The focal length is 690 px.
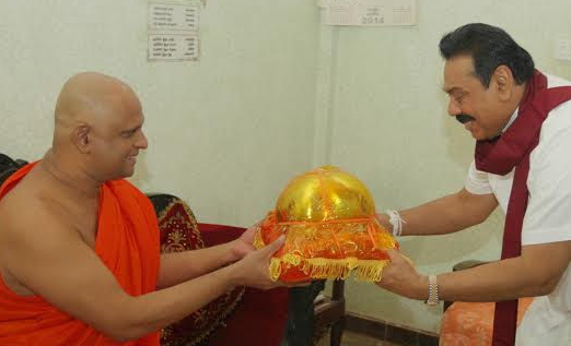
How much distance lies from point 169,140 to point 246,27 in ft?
2.65

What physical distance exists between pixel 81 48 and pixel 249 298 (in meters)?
1.30

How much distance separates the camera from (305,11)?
4141 mm

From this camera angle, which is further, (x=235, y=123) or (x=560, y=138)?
(x=235, y=123)

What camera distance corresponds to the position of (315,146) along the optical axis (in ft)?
14.5

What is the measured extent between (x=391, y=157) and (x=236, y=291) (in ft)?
4.94

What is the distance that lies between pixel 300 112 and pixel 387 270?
2.21 metres

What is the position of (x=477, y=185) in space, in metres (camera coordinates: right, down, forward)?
(0.77, 0.05, 2.73)

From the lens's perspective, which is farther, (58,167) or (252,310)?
(252,310)

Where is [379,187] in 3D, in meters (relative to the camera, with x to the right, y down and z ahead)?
(0.58, 0.09, 4.24)

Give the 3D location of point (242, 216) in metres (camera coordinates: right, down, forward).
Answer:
(-0.24, 0.25, 3.92)

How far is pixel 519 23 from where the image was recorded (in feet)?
11.8

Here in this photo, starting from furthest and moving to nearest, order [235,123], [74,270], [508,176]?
[235,123]
[508,176]
[74,270]

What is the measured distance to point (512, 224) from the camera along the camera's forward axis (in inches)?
90.2

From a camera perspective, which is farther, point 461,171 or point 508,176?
point 461,171

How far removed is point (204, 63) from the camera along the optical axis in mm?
3482

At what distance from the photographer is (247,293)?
3125 mm

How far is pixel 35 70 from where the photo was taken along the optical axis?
2720mm

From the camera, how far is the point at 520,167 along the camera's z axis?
7.26 feet

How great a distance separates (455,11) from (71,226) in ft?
8.49

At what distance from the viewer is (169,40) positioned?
326 cm

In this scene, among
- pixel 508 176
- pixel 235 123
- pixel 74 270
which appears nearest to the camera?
pixel 74 270

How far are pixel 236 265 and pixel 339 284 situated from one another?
1.60 meters
